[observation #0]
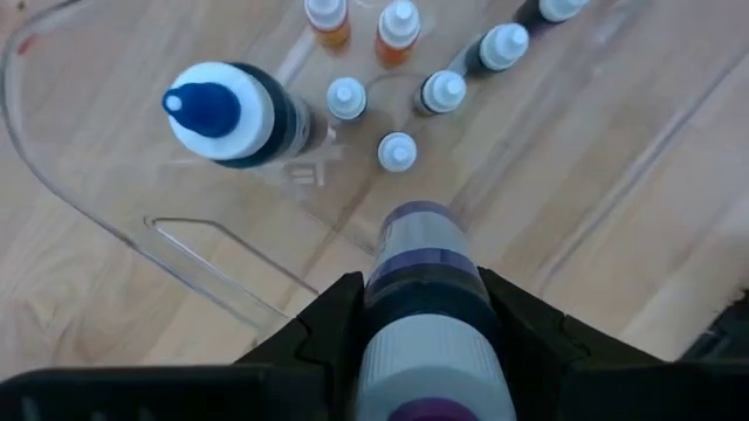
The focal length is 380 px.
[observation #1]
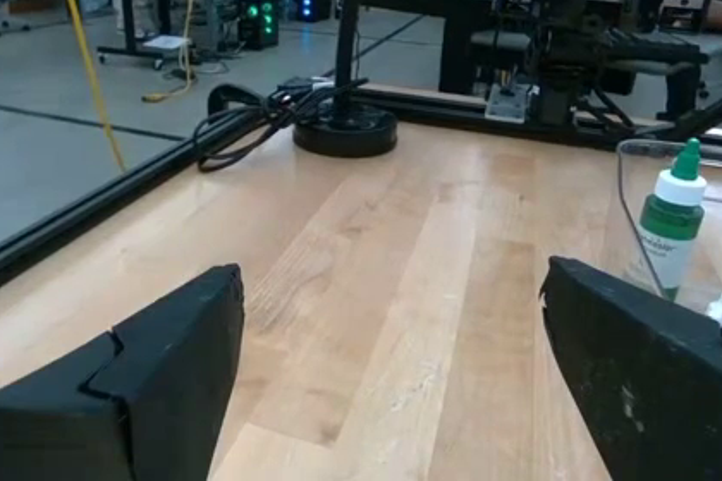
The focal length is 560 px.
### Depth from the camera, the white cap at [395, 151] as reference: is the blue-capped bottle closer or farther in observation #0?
closer

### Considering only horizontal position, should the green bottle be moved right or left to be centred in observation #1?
left

